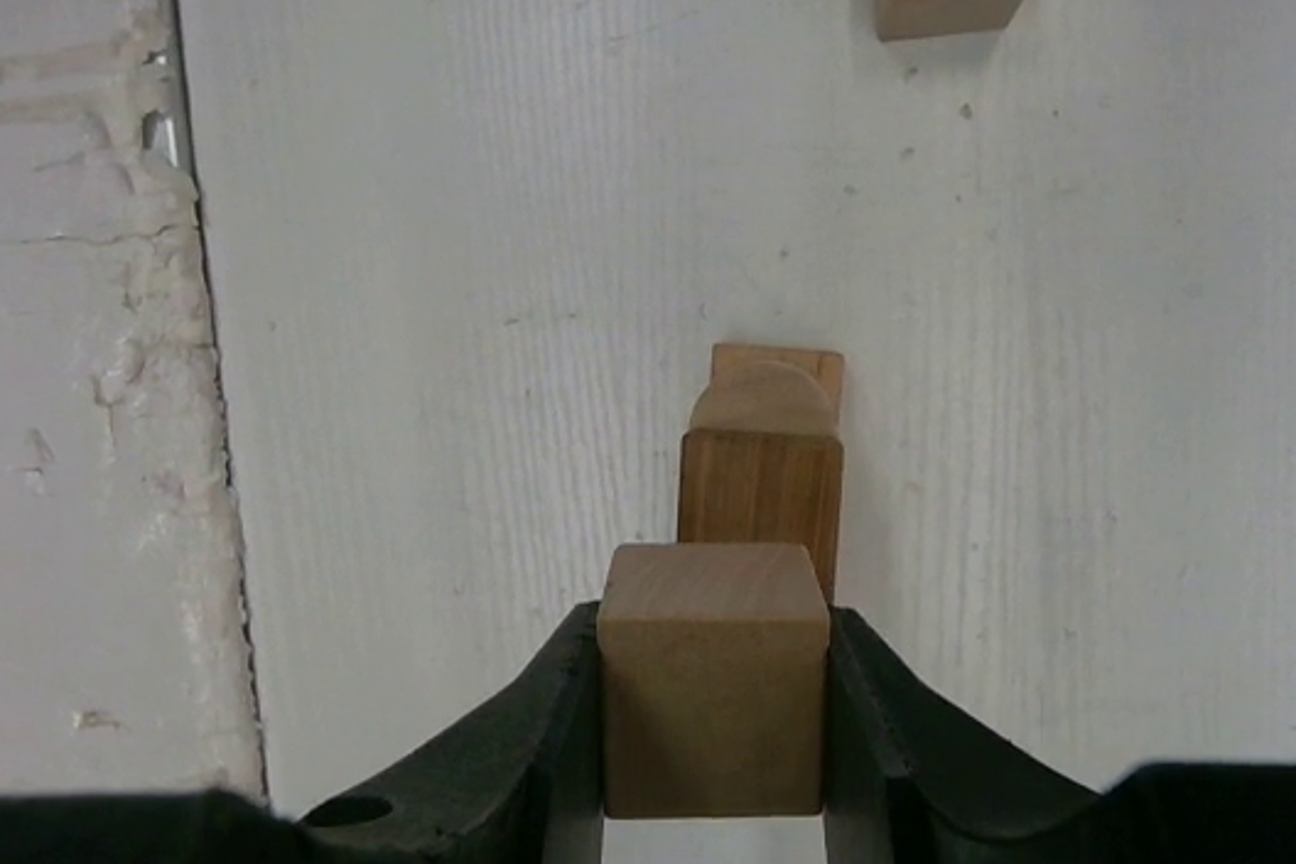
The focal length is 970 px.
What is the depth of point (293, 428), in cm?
23.9
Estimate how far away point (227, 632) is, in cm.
24.6
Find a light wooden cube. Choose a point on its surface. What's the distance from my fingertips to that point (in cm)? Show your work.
Where the fingertips would meet: at (722, 602), depth ≈ 14.9 cm
Light wooden cube: at (715, 632), depth ≈ 12.1 cm
Forward = object depth - fingertip depth = 12.1 - 14.9 = -2.8 cm
Right of the fingertips ≈ -0.1 cm
Down from the fingertips ≈ 0.0 cm
Total distance = √(forward² + right² + down²) = √((-2.8)² + (-0.1)² + 0.0²) = 2.8 cm
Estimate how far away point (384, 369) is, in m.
0.236
